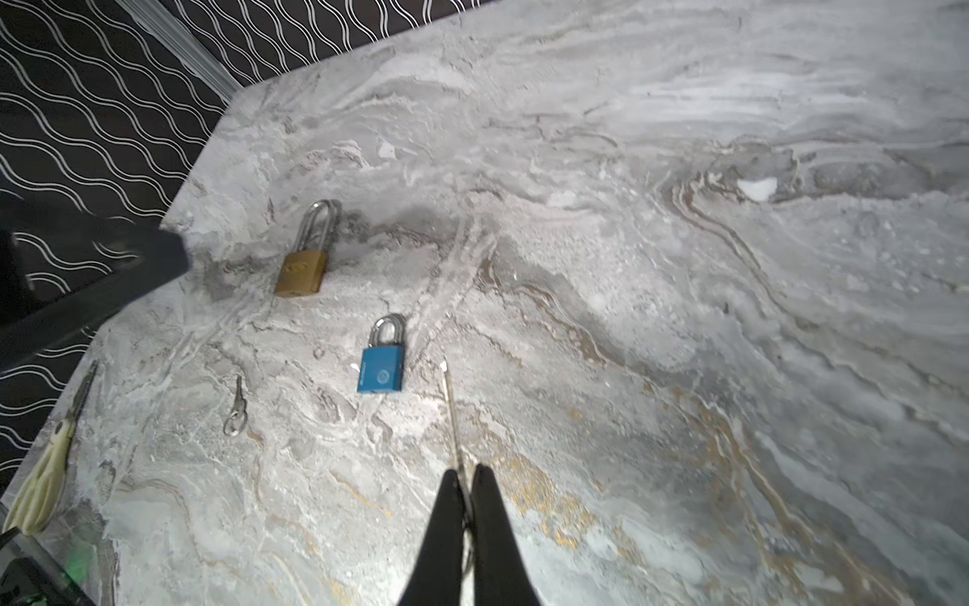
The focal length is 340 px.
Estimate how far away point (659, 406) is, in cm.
20.2
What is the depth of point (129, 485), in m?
0.358
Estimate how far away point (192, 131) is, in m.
0.681
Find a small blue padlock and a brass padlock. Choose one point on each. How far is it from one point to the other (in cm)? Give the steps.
Small blue padlock: at (381, 364), depth ≈ 27.7 cm
Brass padlock: at (304, 266), depth ≈ 36.0 cm
Difference in the image plane ≈ 13.1 cm
Depth difference = 36.0 - 27.7 = 8.3 cm
Total distance = √(difference in the image plane² + depth difference²) = √(13.1² + 8.3²) = 15.5 cm
